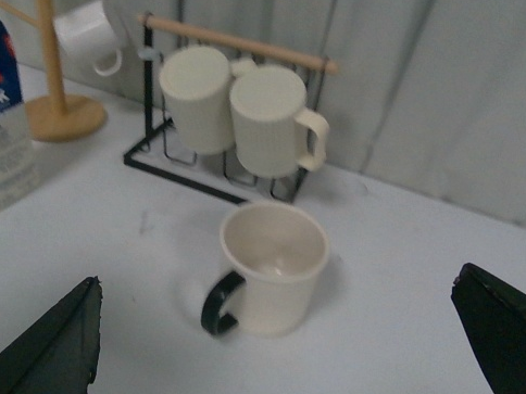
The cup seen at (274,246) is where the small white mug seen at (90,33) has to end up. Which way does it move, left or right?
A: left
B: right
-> B
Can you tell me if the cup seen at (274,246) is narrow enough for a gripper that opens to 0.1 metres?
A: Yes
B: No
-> A
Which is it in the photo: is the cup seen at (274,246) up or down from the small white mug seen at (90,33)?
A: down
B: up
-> A
